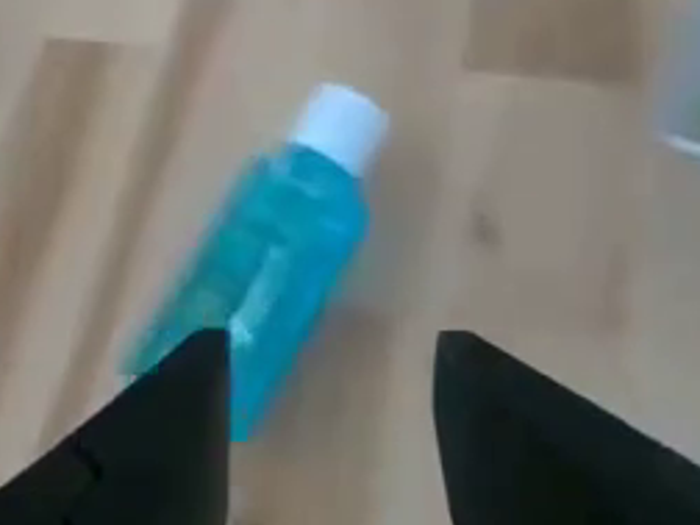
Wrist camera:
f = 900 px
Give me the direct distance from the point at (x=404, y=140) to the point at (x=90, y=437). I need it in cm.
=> 18.1
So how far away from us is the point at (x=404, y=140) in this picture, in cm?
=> 24.5
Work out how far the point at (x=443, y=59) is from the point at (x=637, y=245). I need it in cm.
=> 7.3
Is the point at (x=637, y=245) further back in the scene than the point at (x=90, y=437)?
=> yes
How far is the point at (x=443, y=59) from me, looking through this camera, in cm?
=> 25.5
